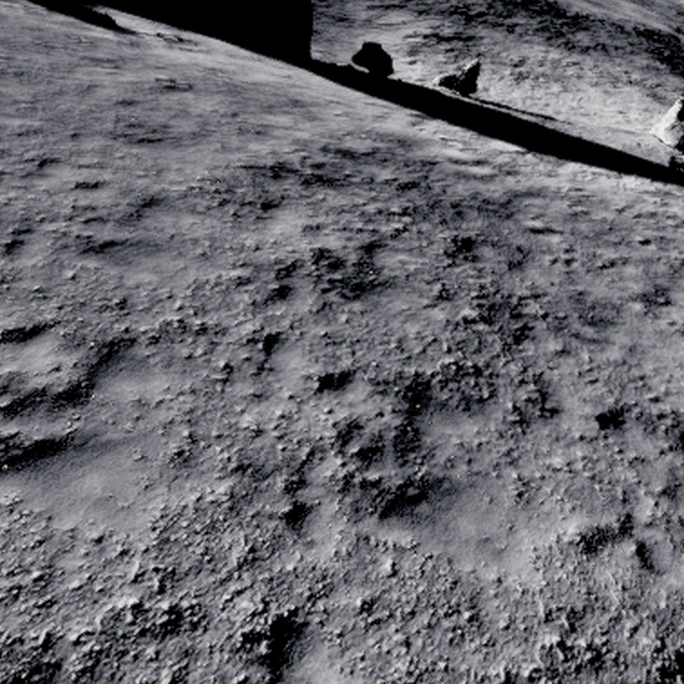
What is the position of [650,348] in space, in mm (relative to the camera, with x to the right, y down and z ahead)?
(5204, 160, 11016)

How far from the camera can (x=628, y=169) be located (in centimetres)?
2078

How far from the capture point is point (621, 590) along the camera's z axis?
6.66 metres

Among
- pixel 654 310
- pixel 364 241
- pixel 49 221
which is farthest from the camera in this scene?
pixel 654 310

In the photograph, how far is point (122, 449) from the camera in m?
5.99

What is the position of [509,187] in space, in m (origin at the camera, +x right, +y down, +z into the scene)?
(4.02, -3.81, 15.65)

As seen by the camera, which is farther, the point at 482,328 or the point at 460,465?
the point at 482,328

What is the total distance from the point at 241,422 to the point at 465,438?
9.75 feet

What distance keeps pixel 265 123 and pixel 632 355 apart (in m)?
9.56

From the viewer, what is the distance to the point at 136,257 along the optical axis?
8.70 meters

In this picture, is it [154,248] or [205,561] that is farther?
[154,248]

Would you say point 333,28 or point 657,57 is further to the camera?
point 657,57

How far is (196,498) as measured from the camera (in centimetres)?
582

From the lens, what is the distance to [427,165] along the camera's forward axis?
15364 millimetres

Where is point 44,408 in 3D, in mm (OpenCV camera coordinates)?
(-3380, 745, 6082)

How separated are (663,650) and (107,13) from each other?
912 inches

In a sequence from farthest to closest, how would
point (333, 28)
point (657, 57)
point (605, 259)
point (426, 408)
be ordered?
point (657, 57), point (333, 28), point (605, 259), point (426, 408)

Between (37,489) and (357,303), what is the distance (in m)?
5.70

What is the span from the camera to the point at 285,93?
17.4m

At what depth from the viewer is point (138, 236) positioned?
9.15m

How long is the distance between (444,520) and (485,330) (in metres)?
4.14

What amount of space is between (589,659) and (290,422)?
3.86 m

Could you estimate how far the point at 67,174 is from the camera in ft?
32.7
